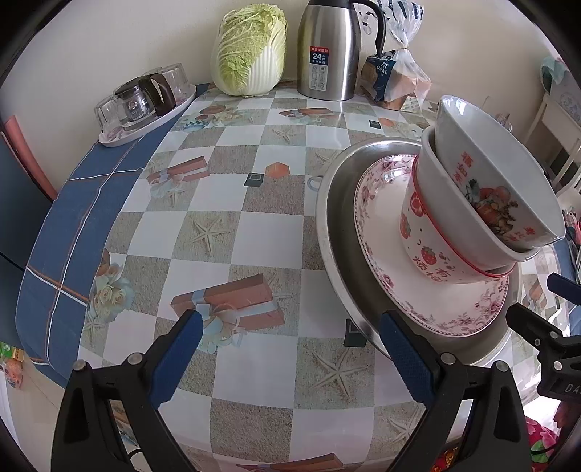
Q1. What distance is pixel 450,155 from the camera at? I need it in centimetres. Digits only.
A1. 8

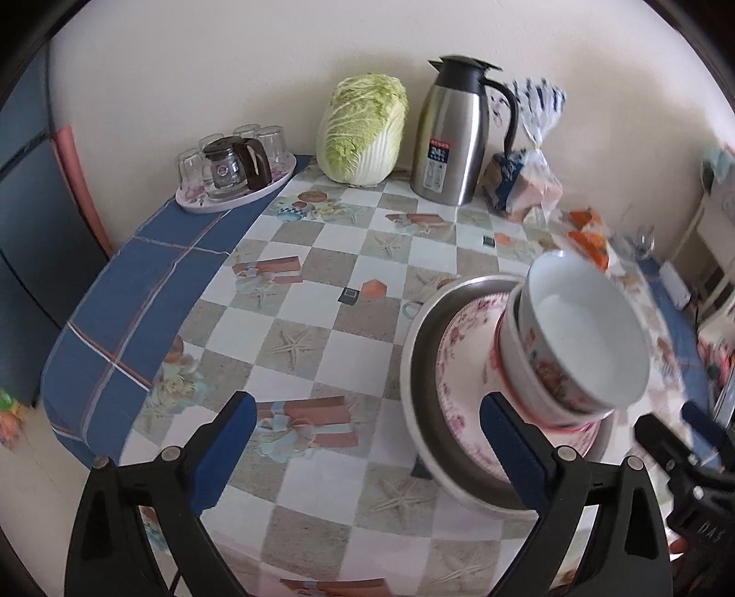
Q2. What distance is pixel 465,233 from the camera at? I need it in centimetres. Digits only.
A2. 41

